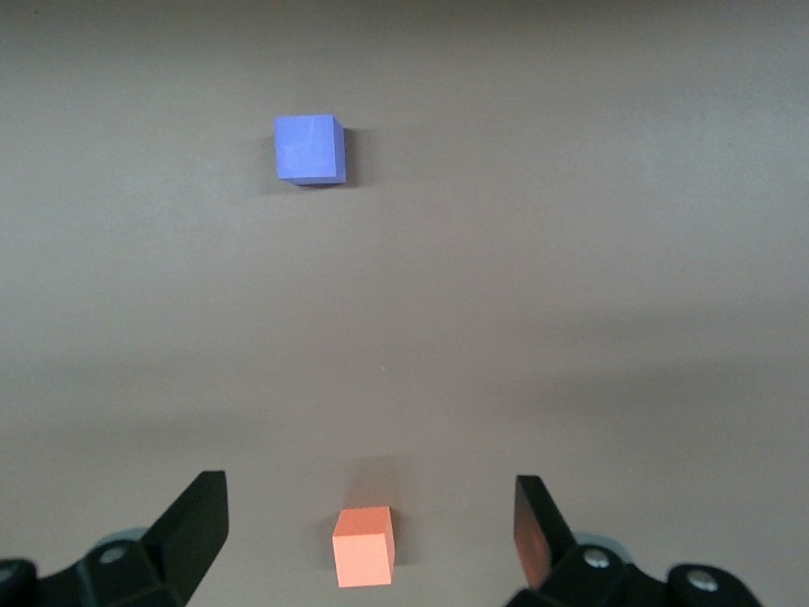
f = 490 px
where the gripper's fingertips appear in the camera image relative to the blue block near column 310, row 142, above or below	below
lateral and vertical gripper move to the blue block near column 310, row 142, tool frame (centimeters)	left 8, up 18
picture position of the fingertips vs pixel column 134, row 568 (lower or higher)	higher
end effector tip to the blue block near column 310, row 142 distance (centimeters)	40
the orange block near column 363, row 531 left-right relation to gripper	left
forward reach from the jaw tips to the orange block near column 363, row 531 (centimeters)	36
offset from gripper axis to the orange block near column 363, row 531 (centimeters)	left 4, down 24
